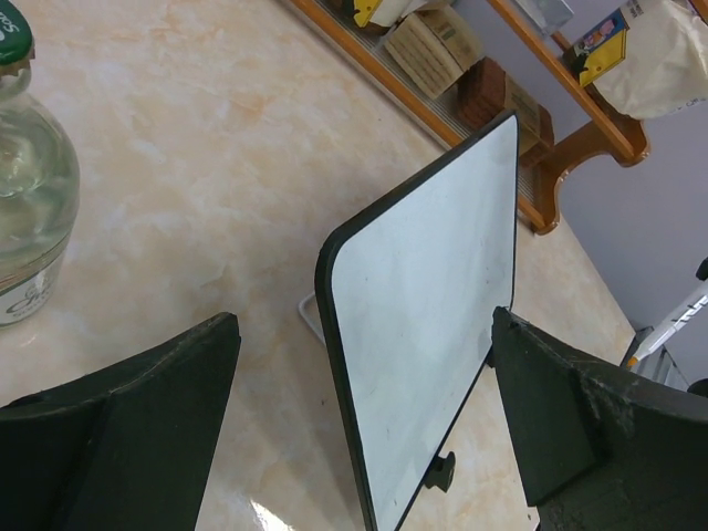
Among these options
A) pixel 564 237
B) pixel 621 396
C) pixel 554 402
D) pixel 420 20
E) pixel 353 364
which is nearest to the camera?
pixel 621 396

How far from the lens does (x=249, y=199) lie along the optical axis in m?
0.345

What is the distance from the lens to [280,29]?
475mm

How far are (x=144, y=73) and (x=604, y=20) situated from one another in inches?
20.41

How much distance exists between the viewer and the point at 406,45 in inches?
21.81

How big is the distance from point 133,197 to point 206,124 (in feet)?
0.326

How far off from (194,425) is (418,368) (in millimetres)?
179

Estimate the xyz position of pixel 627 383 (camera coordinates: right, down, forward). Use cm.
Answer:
(5.0, 2.2, 8.0)

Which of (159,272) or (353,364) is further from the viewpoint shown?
(159,272)

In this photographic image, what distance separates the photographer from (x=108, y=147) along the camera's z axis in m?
0.290

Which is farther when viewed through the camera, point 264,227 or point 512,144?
point 512,144

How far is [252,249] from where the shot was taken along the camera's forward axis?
1.067 feet

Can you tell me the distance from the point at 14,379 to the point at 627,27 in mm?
643

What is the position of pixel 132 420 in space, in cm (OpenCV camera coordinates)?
(-4.1, 2.8, 7.8)

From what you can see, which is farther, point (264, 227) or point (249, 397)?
point (264, 227)

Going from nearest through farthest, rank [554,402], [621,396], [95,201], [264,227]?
1. [621,396]
2. [554,402]
3. [95,201]
4. [264,227]

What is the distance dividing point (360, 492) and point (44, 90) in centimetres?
31.8

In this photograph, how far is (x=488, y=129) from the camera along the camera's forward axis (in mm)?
315

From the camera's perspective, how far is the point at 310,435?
288 mm

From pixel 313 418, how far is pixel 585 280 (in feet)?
1.851

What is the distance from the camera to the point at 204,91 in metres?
0.366

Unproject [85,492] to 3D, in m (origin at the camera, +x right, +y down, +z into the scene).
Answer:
(-0.042, 0.034, 0.065)

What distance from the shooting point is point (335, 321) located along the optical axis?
178 mm
